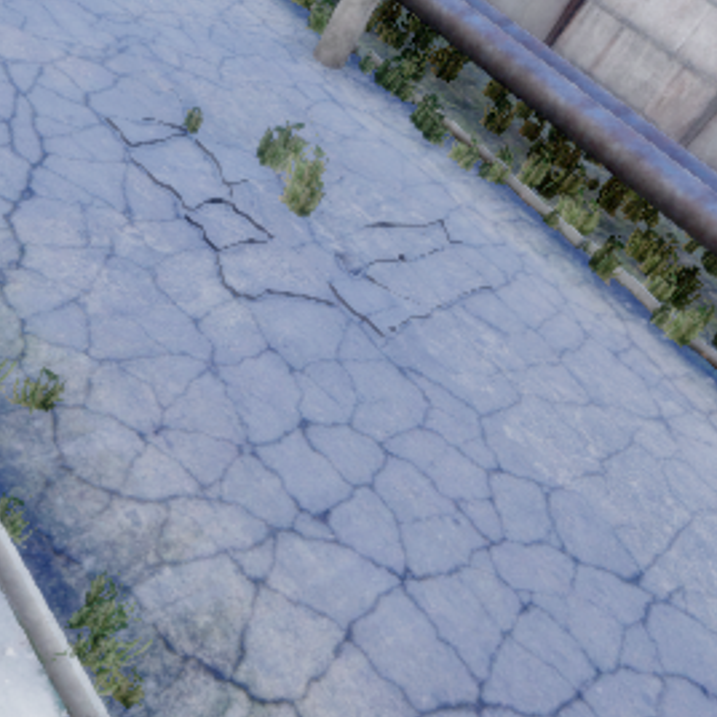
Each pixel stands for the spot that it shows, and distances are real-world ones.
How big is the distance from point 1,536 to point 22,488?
1.59 feet

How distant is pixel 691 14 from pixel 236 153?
8.70m

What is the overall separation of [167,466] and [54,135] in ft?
12.1

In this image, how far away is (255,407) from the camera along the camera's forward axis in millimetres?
6102

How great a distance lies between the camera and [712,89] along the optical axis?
13.9 metres

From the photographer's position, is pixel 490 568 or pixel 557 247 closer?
pixel 490 568

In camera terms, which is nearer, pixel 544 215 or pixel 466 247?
pixel 466 247

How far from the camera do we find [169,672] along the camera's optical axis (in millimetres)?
4323

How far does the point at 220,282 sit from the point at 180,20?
5.44 m

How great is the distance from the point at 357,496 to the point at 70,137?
4.16 meters

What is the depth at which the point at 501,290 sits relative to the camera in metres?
9.55

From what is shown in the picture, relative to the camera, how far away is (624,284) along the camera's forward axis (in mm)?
11375

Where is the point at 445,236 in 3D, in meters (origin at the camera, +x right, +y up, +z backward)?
(0.89, 1.38, -9.75)

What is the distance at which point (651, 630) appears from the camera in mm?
6661

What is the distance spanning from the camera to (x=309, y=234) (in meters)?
8.32

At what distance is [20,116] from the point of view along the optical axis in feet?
23.7

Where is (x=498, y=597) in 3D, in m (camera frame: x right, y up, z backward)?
(0.88, -1.58, -6.04)

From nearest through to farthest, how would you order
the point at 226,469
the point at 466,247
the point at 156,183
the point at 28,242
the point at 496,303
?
the point at 226,469
the point at 28,242
the point at 156,183
the point at 496,303
the point at 466,247

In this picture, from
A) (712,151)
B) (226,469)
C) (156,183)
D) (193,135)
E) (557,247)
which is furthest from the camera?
(712,151)

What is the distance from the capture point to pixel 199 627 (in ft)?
15.1

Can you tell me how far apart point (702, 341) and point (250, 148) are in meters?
5.83

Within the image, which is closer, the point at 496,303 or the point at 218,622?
the point at 218,622

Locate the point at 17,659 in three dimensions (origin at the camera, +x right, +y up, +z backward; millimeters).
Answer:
(-1634, -1426, -3926)
